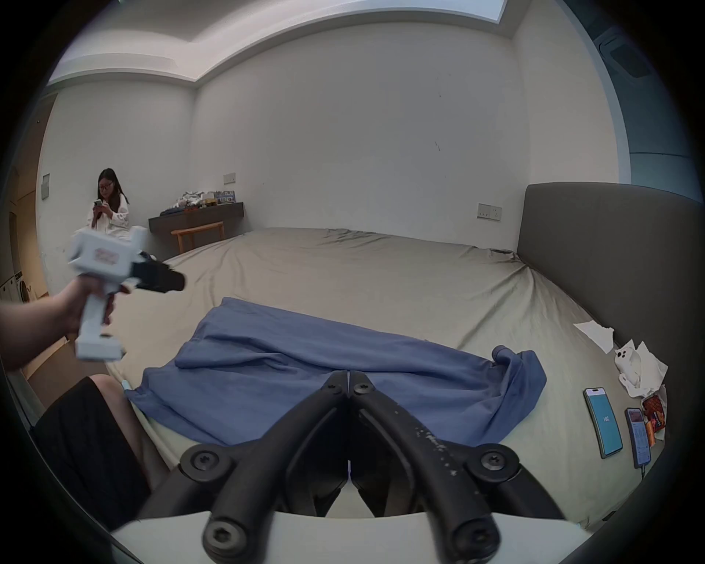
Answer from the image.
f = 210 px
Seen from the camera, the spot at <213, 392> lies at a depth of 23 centimetres.
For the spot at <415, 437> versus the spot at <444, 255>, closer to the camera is the spot at <415, 437>.
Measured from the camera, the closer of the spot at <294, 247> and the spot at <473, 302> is the spot at <473, 302>.
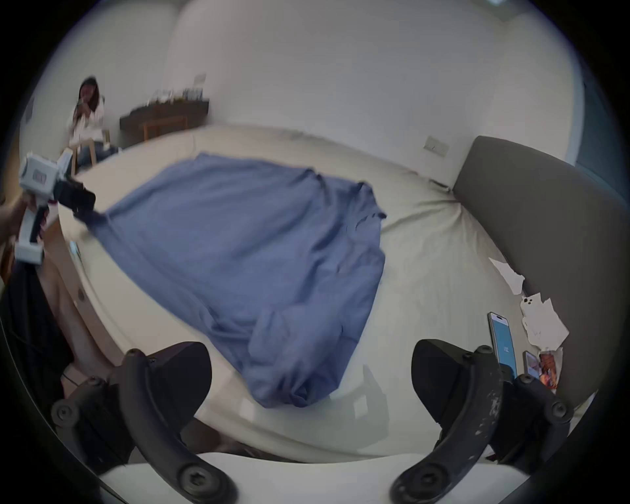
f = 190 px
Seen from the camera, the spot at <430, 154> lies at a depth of 105 centimetres.
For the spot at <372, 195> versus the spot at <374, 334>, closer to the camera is the spot at <374, 334>.
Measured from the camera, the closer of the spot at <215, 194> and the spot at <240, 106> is the spot at <215, 194>.
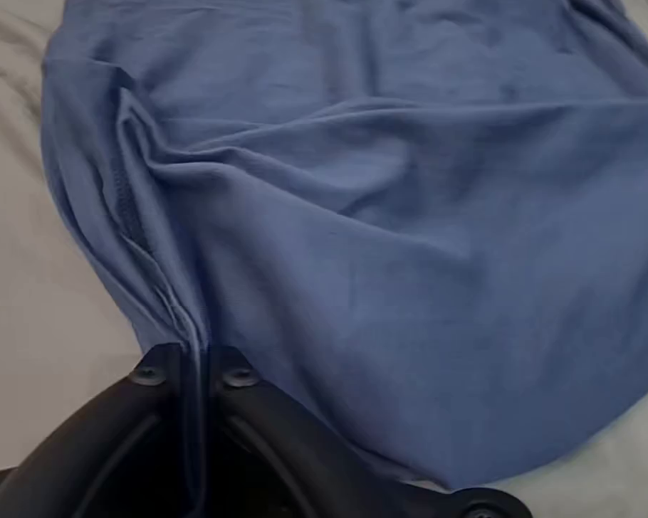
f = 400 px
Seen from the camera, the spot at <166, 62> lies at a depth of 19 centimetres.
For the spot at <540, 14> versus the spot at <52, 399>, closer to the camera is the spot at <52, 399>.
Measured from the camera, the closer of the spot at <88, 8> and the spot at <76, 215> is the spot at <76, 215>.
